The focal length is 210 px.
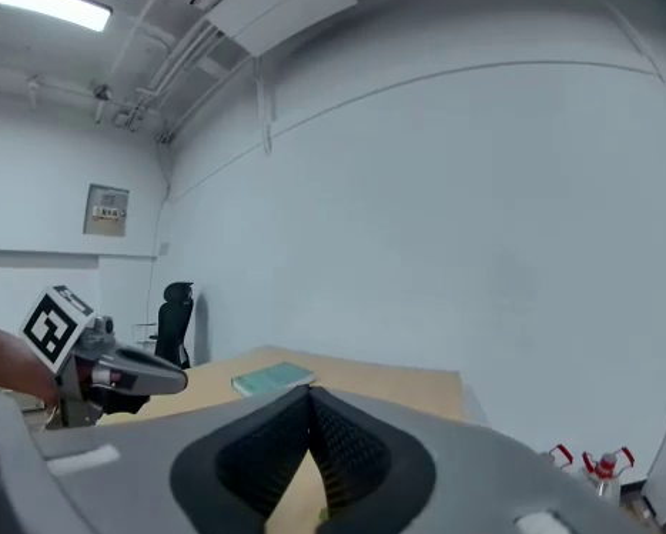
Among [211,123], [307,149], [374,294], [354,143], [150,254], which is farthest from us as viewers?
[150,254]

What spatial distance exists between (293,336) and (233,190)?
1143 millimetres

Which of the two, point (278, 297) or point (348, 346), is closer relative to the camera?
point (348, 346)

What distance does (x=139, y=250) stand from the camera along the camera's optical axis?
1.833 meters

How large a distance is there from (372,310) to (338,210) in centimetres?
50.4

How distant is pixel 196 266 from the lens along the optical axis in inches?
66.40

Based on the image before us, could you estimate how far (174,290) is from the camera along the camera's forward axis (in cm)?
134.7

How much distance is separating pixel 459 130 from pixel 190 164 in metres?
2.326

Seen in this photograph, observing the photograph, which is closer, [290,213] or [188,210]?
[290,213]

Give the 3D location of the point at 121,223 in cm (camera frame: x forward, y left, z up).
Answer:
(168.9, 221.4, 51.6)

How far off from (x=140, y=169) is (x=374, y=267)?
2.770m

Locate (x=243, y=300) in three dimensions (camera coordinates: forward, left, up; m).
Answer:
(1.357, 0.599, -0.220)

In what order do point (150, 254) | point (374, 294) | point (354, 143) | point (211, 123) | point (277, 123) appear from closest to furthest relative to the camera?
1. point (374, 294)
2. point (354, 143)
3. point (277, 123)
4. point (211, 123)
5. point (150, 254)

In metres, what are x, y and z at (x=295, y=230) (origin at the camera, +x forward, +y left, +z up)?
(1.175, 0.202, 0.202)

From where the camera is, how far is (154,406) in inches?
16.66

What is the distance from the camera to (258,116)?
55.53 inches

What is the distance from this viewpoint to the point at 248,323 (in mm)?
1321

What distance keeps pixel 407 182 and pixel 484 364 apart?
2.650ft

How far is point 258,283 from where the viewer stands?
129.2cm

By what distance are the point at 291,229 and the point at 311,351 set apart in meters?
0.678

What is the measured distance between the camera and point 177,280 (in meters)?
1.878

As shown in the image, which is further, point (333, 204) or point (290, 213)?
point (290, 213)

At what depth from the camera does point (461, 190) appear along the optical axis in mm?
803
